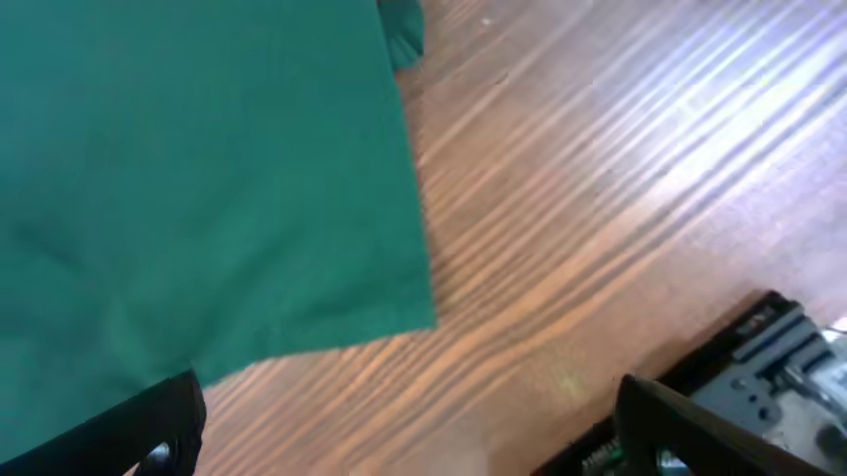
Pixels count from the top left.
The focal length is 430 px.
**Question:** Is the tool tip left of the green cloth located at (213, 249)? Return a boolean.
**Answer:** false

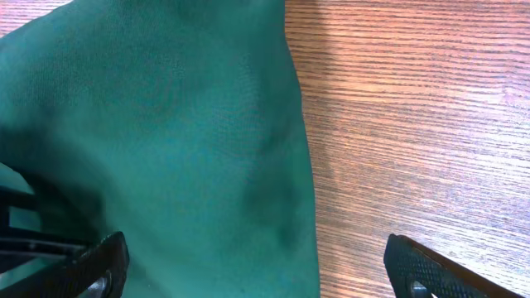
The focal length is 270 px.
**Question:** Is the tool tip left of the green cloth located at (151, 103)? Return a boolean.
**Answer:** false

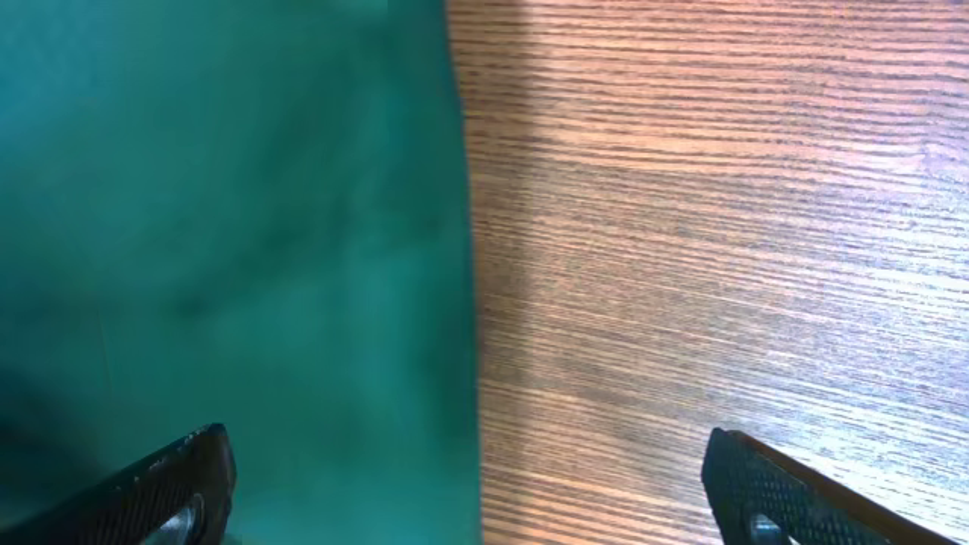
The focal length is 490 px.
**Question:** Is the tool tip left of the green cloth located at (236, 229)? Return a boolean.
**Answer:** false

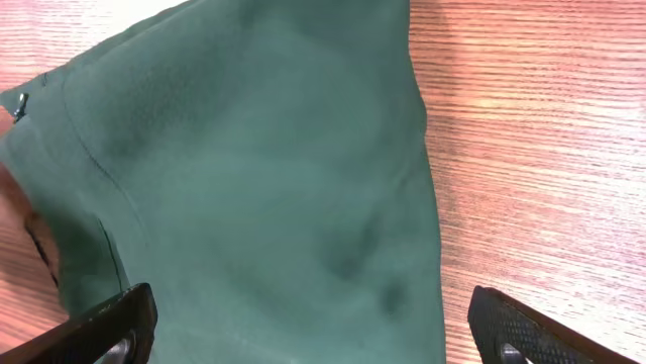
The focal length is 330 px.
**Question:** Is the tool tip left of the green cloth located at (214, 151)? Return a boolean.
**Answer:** false

